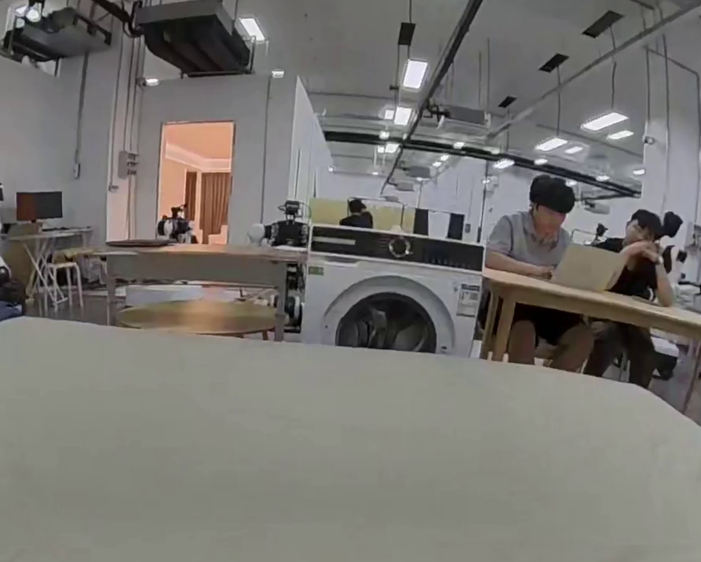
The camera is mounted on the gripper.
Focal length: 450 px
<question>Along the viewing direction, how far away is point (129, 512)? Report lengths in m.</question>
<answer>Around 0.320 m.</answer>
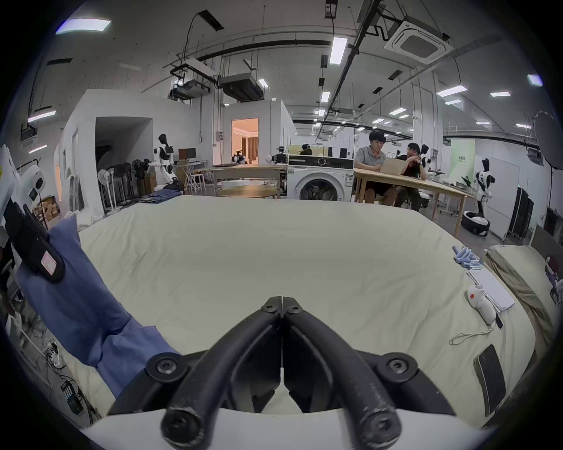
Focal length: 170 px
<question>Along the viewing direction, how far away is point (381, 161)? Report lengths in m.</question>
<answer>Around 1.782 m.</answer>
